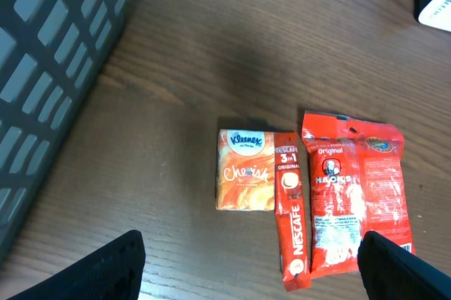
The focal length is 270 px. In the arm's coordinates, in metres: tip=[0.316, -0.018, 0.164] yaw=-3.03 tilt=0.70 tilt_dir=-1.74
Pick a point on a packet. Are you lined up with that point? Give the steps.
Packet: at (353, 146)
Going straight down, the gripper lands at: (205, 222)
Error right in the picture ≈ 0.140 m
Error up in the picture ≈ 0.076 m
Picture right, in the arm's axes = (cos(yaw), sin(yaw)) = (cos(-3.03), sin(-3.03)) = (-0.994, -0.111)
Picture up, in the arm's axes = (-sin(yaw), cos(yaw)) = (0.111, -0.994)
Move = error right × picture right + error up × picture up = 0.140 × (-0.994, -0.111) + 0.076 × (0.111, -0.994) = (-0.131, -0.091) m
New position = tip + move = (0.316, -0.018) + (-0.131, -0.091) = (0.185, -0.109) m
Distance to move = √((-0.131)² + (-0.091)²) = 0.160 m
Lined up (within 0.02 m)? 0.160 ≥ 0.02, so no
